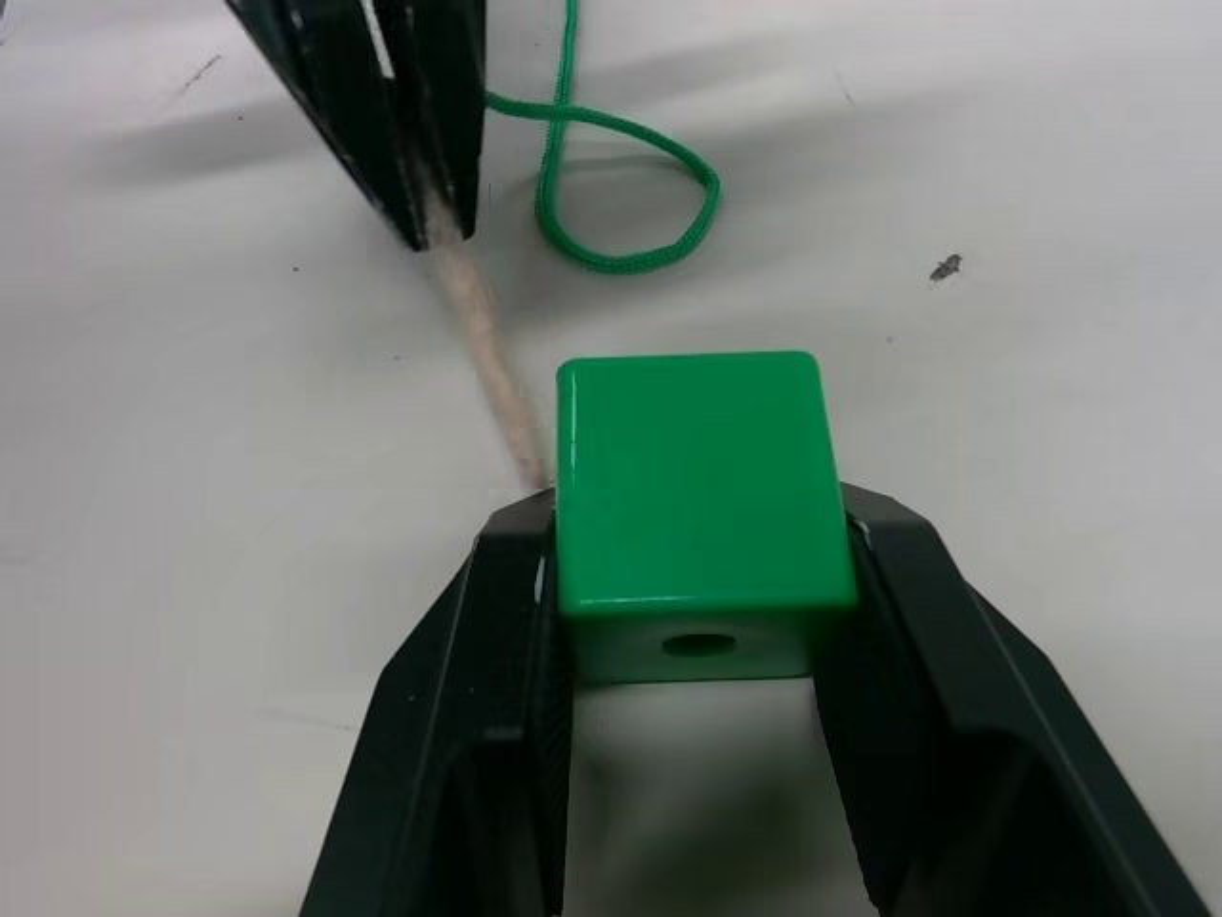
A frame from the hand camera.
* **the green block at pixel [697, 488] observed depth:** 69 millimeters
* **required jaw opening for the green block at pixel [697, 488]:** 26 millimeters
